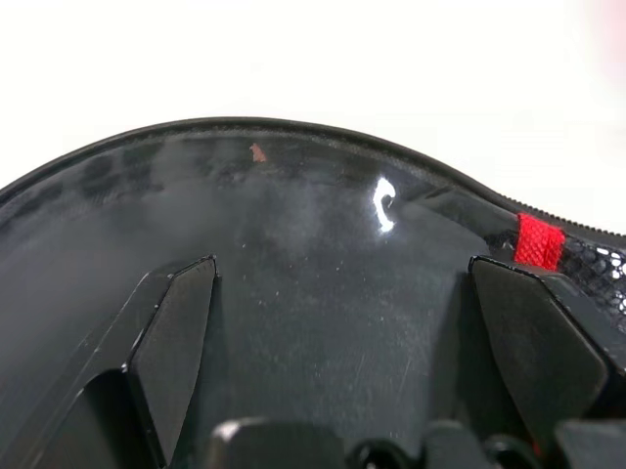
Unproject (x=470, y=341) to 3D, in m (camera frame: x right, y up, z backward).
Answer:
(0.039, -0.026, -0.095)

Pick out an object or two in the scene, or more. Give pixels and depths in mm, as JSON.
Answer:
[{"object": "table tennis paddle", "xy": [322, 292], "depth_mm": 104}]

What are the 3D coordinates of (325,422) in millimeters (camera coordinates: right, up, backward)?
(3, -42, -87)

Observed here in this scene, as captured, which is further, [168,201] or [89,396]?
[168,201]

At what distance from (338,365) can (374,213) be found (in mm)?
47

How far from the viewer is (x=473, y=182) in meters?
0.118

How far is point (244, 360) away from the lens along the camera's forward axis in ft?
0.313

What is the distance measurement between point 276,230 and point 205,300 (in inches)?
1.14

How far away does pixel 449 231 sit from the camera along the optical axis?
0.114 metres

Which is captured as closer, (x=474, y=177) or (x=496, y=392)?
(x=496, y=392)

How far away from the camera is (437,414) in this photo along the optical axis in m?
0.088

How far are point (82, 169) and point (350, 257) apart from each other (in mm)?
91

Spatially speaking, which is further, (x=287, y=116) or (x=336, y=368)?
(x=287, y=116)

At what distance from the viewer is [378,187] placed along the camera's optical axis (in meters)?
0.121

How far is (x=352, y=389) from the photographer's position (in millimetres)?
91

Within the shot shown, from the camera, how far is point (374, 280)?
10.6 cm

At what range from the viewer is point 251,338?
0.098 m
